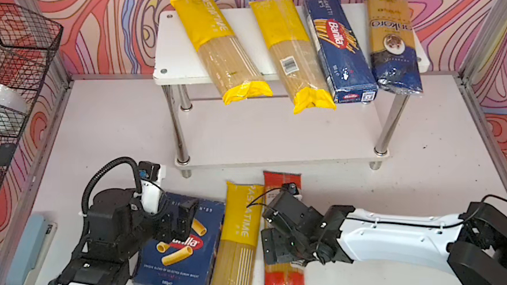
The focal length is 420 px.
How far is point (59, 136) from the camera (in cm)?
109.8
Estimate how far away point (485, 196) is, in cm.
49.9
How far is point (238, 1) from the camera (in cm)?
109.6
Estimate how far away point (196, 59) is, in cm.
77.9
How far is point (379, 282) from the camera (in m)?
0.873
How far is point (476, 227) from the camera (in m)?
0.518
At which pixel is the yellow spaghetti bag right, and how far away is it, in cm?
(296, 63), 72.4 cm
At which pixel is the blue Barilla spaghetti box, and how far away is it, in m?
(352, 83), 0.693 m
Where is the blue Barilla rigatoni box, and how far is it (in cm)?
(182, 270), 80.8 cm
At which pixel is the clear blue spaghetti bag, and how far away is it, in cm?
(393, 50), 75.5 cm
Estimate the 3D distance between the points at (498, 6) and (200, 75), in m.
0.843
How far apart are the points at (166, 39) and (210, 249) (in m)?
0.420
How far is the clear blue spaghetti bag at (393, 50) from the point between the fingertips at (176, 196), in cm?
49.7
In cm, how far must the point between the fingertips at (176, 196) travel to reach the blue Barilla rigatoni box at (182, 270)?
14.1
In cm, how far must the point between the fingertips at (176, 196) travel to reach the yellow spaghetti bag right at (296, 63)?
35.8
